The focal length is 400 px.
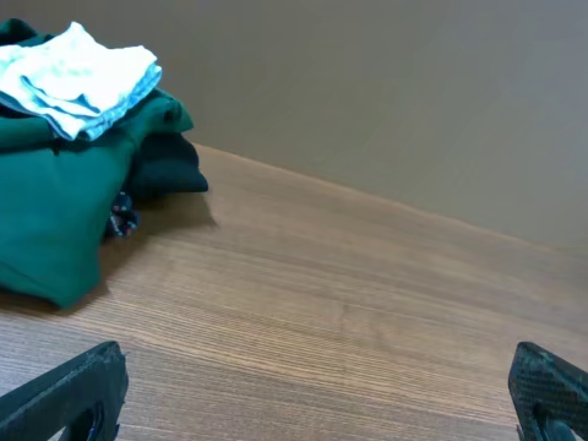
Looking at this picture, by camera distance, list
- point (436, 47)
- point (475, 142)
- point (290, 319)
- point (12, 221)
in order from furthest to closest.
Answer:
1. point (475, 142)
2. point (436, 47)
3. point (290, 319)
4. point (12, 221)

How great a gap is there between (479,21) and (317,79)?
0.739ft

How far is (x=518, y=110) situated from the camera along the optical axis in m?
0.553

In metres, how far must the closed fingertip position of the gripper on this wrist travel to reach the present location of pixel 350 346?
0.263

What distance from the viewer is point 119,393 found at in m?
0.097

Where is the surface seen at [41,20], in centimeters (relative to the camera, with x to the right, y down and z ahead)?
(-33.5, -26.6, 54.9)

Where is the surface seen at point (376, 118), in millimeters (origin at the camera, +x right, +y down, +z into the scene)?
(122, -150, 577)

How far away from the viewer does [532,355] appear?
0.272 feet

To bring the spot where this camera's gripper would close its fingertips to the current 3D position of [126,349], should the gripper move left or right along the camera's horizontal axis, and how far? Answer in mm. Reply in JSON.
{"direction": "left", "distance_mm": 122}

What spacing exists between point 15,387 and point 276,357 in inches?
6.52

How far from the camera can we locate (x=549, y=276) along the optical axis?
0.567 metres

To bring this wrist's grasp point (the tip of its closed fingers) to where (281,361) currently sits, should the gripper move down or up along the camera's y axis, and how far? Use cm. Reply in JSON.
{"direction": "down", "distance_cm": 7.6}

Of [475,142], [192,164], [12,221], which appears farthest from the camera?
[475,142]

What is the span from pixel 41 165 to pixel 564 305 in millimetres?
606

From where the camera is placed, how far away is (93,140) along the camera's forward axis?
34.2cm

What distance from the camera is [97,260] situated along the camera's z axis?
1.059ft

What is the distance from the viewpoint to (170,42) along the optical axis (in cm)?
54.9

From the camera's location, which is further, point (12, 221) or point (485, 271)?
point (485, 271)

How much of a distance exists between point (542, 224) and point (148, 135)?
24.32 inches

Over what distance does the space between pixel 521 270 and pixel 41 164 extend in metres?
0.589

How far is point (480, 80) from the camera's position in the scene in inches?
21.15

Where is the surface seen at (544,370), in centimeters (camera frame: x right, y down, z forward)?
(5.2, 3.1, 7.8)

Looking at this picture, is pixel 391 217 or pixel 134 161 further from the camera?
pixel 391 217

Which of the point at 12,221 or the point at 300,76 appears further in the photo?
the point at 300,76

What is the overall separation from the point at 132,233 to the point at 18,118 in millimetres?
131

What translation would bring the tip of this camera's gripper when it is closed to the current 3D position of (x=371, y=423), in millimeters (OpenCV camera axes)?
(51, 113, 189)

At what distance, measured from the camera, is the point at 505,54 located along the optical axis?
1.701 ft
